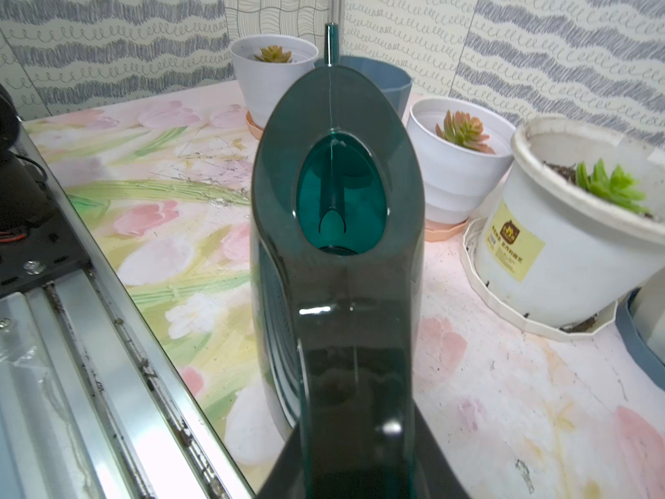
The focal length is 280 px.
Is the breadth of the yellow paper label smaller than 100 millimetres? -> yes
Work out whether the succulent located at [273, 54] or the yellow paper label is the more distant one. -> the succulent
